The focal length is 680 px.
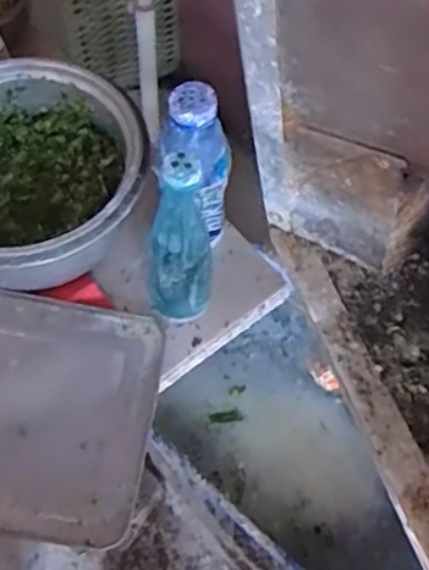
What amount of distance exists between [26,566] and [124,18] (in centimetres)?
117.8

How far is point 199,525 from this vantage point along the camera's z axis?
135.6 centimetres

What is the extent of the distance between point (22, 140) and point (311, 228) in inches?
13.54

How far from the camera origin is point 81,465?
0.629 metres

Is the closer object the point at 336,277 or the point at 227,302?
the point at 336,277

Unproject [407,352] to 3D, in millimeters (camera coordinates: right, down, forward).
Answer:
(163, 57, 601)

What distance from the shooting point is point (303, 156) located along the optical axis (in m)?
0.528

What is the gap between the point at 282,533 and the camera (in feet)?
2.904

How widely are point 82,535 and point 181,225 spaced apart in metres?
0.290

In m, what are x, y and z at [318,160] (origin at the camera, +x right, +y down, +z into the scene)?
(0.077, -0.094, 0.523)

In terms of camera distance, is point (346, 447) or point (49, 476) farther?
point (346, 447)

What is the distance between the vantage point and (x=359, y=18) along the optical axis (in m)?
0.379

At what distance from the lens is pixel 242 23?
417 mm

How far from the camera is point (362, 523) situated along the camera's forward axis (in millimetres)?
886

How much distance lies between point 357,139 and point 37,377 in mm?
387

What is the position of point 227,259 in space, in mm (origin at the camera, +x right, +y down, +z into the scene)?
(14, -28, 744)

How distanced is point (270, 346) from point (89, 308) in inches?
14.13

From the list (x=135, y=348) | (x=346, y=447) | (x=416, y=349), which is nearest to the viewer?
(x=416, y=349)

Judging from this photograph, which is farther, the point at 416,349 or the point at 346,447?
the point at 346,447

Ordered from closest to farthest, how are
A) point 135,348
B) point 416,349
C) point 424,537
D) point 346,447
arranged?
point 424,537, point 416,349, point 135,348, point 346,447

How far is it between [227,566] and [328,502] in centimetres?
50.9

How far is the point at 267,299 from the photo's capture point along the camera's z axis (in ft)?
2.412

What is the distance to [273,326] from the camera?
3.274 ft
